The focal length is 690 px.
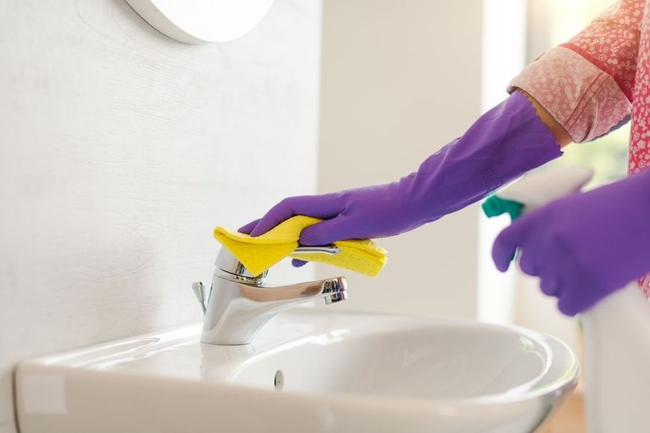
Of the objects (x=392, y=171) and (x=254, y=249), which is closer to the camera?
(x=254, y=249)

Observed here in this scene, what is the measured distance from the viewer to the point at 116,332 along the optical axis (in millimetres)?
699

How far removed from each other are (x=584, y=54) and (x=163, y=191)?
50 cm

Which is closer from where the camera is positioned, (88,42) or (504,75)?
(88,42)

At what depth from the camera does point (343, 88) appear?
2.14 m

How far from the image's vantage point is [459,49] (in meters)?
2.00

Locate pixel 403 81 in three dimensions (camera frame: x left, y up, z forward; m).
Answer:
(-0.23, 0.40, 2.05)

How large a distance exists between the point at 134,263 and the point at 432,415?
1.32 ft

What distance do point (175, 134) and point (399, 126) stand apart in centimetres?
133

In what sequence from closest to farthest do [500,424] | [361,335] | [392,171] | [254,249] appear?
1. [500,424]
2. [254,249]
3. [361,335]
4. [392,171]

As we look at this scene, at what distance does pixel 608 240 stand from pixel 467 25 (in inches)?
67.5

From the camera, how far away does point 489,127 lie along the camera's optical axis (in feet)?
2.58

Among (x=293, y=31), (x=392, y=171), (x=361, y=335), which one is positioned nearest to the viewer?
(x=361, y=335)

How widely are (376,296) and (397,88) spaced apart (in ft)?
2.04

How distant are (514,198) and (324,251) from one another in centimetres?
25

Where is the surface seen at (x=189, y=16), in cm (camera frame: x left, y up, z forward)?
(15, 22, 77)

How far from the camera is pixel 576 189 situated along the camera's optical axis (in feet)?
1.69

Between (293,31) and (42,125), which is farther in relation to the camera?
(293,31)

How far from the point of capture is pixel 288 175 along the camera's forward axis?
42.3 inches

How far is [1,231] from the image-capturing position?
55 cm

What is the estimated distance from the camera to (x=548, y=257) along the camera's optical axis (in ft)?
1.33

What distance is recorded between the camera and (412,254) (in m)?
2.03

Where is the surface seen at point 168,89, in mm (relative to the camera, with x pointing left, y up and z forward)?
(176, 143, 776)
